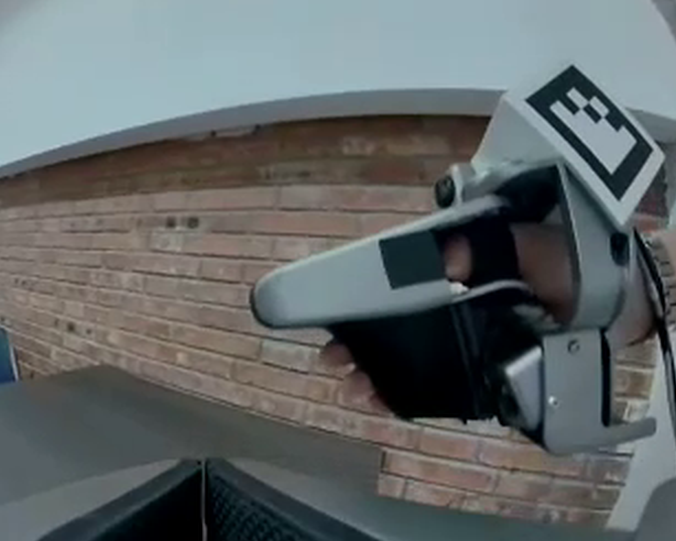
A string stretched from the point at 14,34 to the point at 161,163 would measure 1225 millimeters.
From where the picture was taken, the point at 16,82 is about 848 millimeters away.
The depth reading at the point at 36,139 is 786 millimeters.
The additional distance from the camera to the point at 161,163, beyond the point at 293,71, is 193 millimeters.
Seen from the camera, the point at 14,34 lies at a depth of 894 millimeters.
